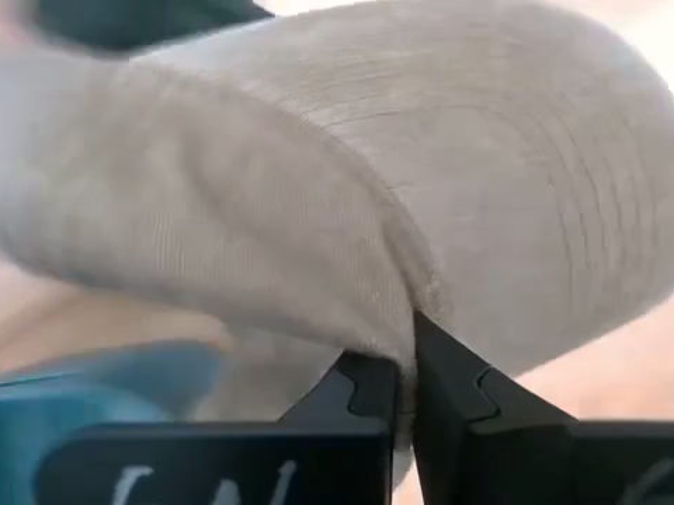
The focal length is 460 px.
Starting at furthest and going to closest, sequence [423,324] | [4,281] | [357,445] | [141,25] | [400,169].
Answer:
1. [4,281]
2. [141,25]
3. [400,169]
4. [423,324]
5. [357,445]

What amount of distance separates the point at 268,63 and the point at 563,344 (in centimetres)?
12.2

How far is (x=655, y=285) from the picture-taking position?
0.461 feet

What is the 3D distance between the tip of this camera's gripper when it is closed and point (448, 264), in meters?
0.028

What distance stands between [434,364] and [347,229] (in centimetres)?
3.9

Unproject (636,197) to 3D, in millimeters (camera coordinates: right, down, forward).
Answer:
(90, -17, 132)

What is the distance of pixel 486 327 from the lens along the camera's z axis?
13.2 centimetres

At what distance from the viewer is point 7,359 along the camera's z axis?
0.993ft

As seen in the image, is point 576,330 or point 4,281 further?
point 4,281

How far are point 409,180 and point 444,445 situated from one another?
7.2cm

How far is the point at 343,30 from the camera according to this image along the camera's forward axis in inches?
4.87

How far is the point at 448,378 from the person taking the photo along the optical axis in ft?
0.230

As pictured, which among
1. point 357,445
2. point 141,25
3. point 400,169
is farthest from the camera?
point 141,25

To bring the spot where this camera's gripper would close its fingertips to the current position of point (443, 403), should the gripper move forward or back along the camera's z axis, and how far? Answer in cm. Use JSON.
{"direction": "back", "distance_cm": 4.1}

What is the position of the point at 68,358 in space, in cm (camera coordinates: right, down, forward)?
(-16.9, 6.7, 29.2)

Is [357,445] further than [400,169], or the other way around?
[400,169]

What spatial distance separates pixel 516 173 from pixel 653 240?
52mm

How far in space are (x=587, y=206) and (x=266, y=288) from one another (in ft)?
0.316

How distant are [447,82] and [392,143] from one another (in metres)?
0.024

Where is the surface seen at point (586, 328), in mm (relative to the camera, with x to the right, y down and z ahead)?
(80, 25, 141)

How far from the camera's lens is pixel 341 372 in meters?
0.073

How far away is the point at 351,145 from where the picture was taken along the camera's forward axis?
11.8cm

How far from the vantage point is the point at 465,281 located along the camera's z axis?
0.417 feet

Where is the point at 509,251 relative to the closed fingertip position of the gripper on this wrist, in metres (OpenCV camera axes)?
(0.035, -0.020, 0.021)

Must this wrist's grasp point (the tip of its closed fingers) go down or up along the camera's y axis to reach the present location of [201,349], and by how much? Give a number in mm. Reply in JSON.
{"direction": "down", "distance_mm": 41}

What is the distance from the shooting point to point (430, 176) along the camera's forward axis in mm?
122
